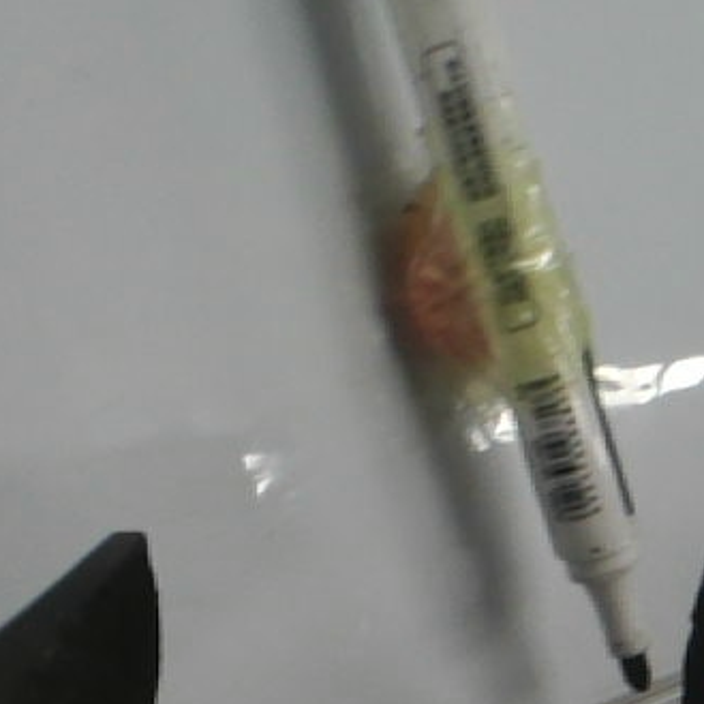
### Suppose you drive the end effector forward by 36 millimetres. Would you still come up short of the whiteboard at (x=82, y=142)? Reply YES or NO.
YES

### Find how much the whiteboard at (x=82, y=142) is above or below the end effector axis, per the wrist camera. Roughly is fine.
up by 41 millimetres

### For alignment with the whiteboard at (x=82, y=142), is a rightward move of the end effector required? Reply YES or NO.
NO

